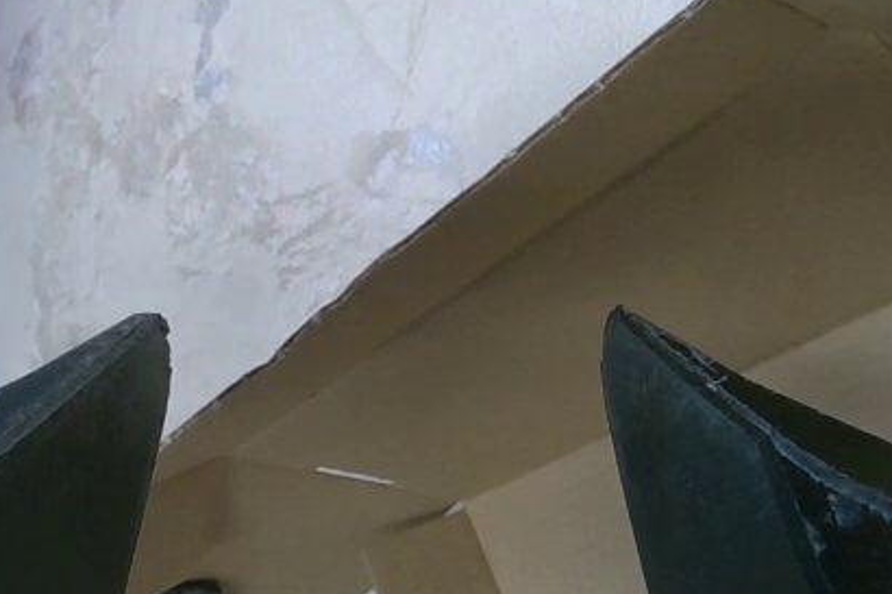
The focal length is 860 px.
Is the cardboard at pixel <751, 186> rightward of where the gripper currently is? Return a boolean. Answer: True
